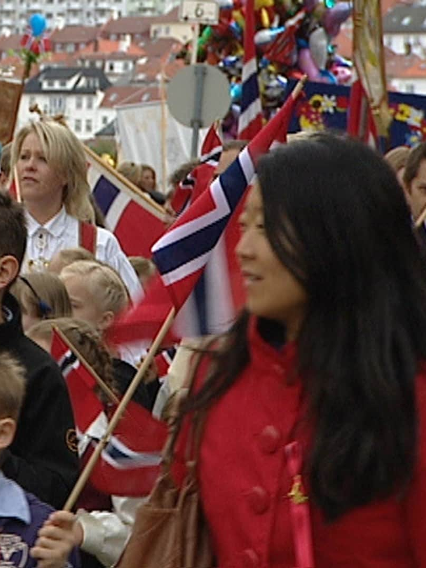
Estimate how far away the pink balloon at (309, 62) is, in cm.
1620.3
